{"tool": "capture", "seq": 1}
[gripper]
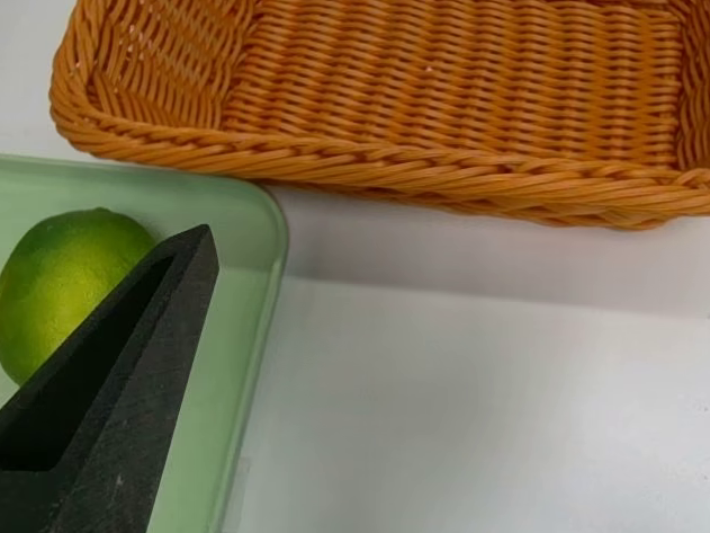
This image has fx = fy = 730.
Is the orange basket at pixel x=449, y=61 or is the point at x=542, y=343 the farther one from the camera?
orange basket at pixel x=449, y=61
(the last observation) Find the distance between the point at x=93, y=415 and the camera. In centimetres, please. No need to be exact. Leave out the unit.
8
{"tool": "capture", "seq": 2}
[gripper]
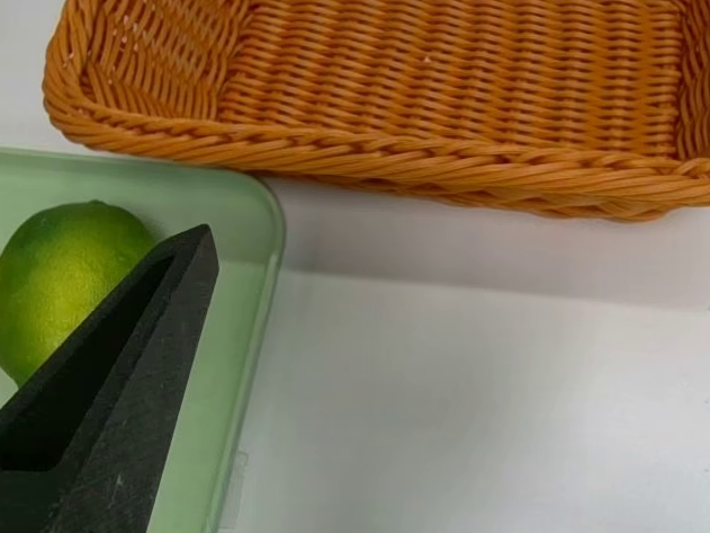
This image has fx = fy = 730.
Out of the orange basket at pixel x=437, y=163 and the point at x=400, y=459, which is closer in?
orange basket at pixel x=437, y=163
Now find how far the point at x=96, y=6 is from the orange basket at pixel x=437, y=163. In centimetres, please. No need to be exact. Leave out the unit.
16
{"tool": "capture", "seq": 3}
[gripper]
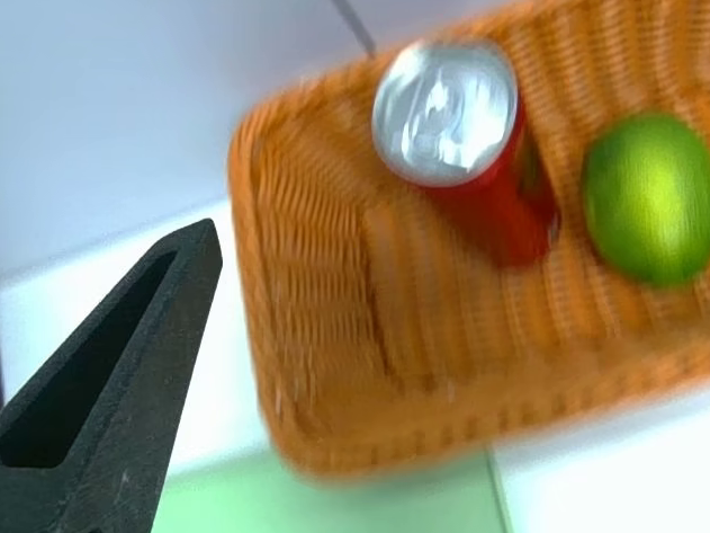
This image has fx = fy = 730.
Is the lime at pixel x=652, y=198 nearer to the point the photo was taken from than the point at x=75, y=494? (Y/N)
N
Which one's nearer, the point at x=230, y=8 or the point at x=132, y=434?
point at x=132, y=434
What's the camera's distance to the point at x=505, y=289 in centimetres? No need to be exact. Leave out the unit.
39
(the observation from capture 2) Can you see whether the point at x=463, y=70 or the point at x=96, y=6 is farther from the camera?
point at x=463, y=70
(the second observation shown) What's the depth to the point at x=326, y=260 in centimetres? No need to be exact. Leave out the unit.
35
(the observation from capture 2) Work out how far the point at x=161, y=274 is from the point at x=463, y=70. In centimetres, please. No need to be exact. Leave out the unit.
29
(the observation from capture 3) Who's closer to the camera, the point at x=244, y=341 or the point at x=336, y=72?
point at x=336, y=72
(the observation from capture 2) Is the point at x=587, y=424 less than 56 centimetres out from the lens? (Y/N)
Y
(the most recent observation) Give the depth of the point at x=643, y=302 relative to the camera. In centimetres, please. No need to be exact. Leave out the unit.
36
